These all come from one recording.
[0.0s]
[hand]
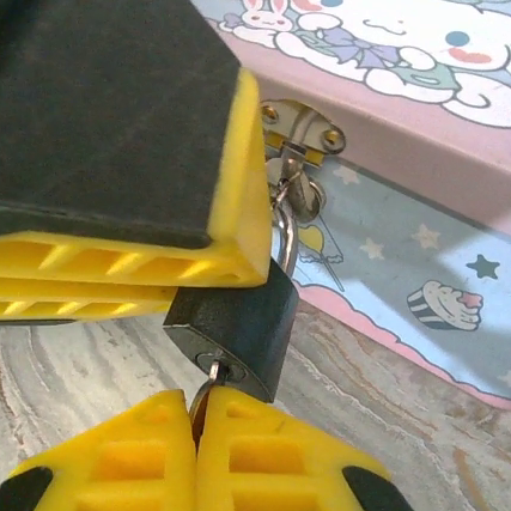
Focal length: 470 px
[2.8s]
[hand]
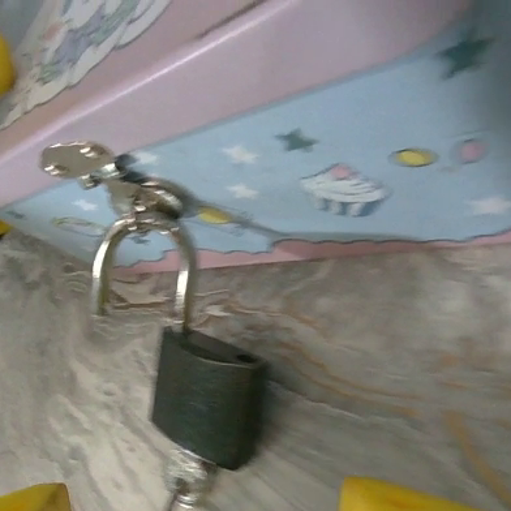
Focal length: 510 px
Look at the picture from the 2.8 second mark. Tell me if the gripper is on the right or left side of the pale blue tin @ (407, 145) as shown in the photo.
Left
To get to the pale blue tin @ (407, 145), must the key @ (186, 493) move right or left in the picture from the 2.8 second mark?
Right
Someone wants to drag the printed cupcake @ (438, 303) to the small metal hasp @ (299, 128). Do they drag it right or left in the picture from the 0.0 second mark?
Left
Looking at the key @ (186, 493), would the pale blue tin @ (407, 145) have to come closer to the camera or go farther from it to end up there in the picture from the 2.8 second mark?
Farther
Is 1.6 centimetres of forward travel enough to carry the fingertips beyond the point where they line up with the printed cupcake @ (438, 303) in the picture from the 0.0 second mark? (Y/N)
N
